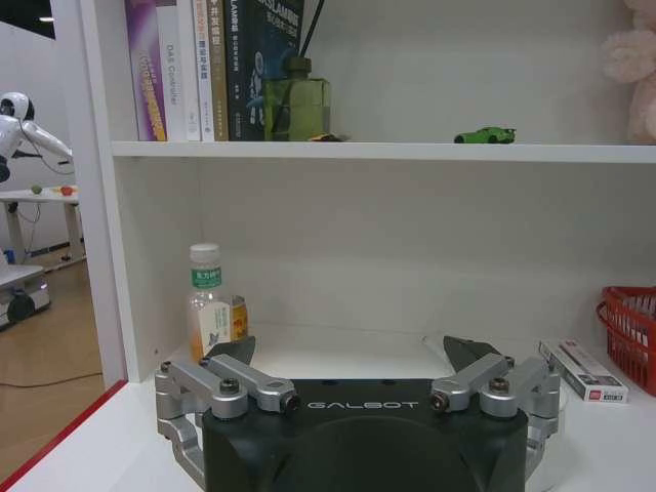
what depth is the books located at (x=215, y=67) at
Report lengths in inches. 20.3 inches.
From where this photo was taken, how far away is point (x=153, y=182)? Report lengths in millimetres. 604 millimetres.
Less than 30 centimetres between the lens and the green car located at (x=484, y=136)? Nope.
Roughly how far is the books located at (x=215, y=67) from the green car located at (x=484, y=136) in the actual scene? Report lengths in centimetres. 36.6 centimetres.
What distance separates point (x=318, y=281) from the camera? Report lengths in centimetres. 76.6 centimetres.
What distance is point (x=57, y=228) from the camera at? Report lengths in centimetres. 435.5 centimetres.
